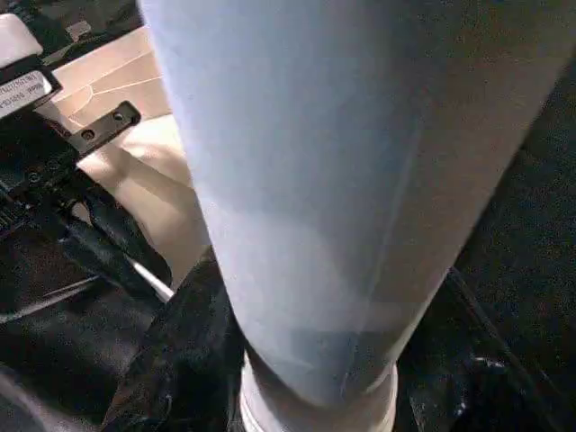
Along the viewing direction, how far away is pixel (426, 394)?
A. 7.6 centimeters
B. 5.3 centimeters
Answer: A. 7.6 centimeters
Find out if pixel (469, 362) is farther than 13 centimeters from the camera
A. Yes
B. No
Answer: B. No
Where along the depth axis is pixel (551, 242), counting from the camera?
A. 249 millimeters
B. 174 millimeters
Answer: B. 174 millimeters
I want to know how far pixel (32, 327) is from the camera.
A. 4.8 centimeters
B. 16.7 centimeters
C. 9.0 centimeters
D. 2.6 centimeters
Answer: B. 16.7 centimeters
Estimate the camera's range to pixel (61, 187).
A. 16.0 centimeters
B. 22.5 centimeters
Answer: B. 22.5 centimeters
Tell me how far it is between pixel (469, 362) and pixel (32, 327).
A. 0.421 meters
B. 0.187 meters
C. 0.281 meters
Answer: B. 0.187 meters
